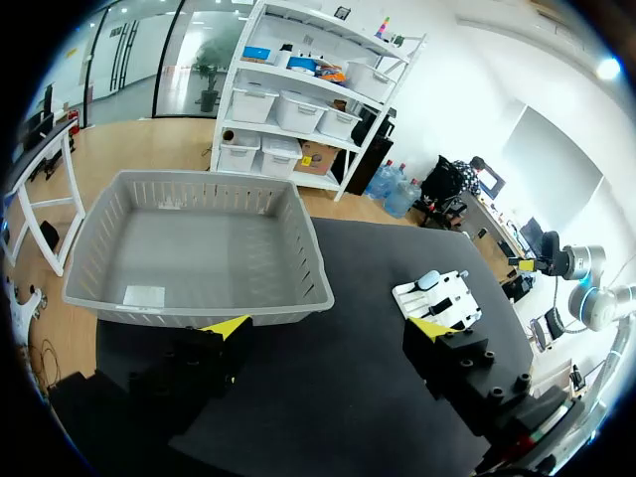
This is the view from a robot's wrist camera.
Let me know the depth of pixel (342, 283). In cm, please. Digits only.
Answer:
35.8
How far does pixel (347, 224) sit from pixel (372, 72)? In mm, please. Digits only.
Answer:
1300
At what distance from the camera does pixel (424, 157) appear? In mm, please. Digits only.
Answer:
2316
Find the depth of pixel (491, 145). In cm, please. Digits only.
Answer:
217.5
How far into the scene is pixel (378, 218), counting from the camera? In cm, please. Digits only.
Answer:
211.3
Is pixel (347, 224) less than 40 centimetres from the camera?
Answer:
nope
